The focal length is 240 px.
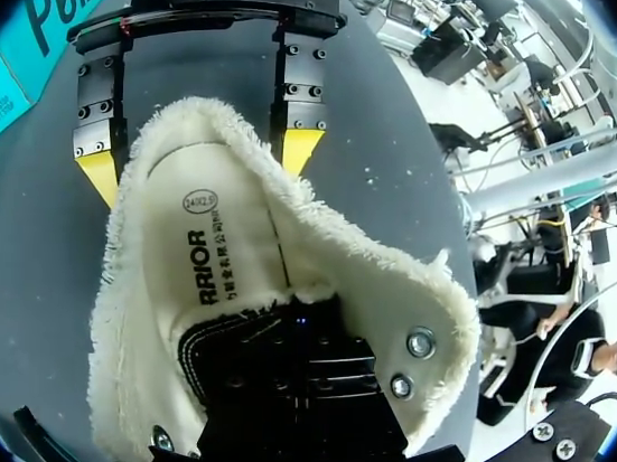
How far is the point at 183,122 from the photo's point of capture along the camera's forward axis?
8.8 centimetres

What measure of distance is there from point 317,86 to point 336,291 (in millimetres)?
93

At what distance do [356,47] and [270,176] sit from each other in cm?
23.4

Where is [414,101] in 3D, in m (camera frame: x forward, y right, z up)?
(0.224, 0.124, 0.150)

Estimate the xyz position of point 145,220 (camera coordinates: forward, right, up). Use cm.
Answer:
(8.9, -7.4, 0.5)

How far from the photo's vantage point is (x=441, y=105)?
1527 mm

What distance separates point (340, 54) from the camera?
19.4 cm

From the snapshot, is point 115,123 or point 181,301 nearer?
point 115,123

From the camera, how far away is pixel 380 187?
17.5 cm

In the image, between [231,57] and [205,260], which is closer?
[205,260]

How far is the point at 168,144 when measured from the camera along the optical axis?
9.2 centimetres

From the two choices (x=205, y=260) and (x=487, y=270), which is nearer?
(x=205, y=260)

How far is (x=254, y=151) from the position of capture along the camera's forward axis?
9.4 cm

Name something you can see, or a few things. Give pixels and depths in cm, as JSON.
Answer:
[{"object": "tongue", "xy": [212, 346], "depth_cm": 8.1}, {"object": "printed insole", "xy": [221, 256], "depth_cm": 10.3}]

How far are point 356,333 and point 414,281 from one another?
0.120 ft

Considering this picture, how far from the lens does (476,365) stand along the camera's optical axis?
199mm

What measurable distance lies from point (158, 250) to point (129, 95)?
125 mm

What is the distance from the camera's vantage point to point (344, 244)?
7.9 cm
